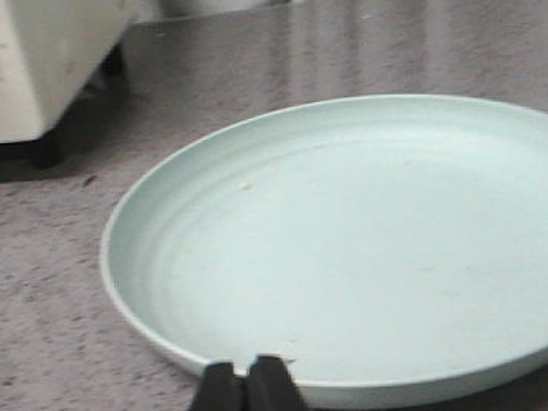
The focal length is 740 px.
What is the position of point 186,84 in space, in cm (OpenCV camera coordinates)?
(-6.0, -8.2, 50.6)

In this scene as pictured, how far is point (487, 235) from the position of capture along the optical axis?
295 millimetres

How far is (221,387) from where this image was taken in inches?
3.96

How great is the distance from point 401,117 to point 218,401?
0.937ft

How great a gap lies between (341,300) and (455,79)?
0.222m

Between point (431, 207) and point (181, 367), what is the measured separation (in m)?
0.135

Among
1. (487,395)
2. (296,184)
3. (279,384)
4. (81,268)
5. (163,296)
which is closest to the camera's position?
(279,384)

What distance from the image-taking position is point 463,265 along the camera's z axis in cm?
28.0

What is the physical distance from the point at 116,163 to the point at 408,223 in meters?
0.176

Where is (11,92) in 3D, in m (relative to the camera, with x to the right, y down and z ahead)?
(-0.132, -0.057, 0.373)

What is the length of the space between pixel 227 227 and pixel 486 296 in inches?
4.50

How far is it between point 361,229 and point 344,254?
1.9 cm

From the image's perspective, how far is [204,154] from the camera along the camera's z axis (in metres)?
0.351

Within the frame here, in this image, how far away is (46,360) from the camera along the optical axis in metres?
0.269

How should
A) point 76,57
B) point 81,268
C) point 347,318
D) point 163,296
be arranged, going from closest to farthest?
1. point 347,318
2. point 163,296
3. point 81,268
4. point 76,57

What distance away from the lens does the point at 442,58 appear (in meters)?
0.483

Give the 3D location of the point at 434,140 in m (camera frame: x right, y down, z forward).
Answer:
(0.076, -0.031, 0.356)

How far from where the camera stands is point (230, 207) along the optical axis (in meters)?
0.337

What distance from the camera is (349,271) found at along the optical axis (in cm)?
28.7

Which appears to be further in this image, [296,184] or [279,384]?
[296,184]

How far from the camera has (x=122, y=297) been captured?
257mm

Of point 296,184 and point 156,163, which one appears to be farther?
point 156,163

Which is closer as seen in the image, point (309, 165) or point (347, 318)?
point (347, 318)
